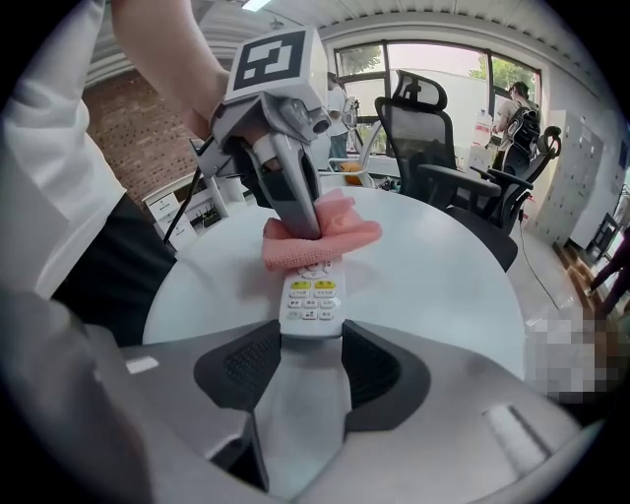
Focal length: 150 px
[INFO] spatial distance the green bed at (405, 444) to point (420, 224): no green bed in view
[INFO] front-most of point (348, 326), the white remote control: point (348, 326)
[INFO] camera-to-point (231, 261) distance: 7.7 inches
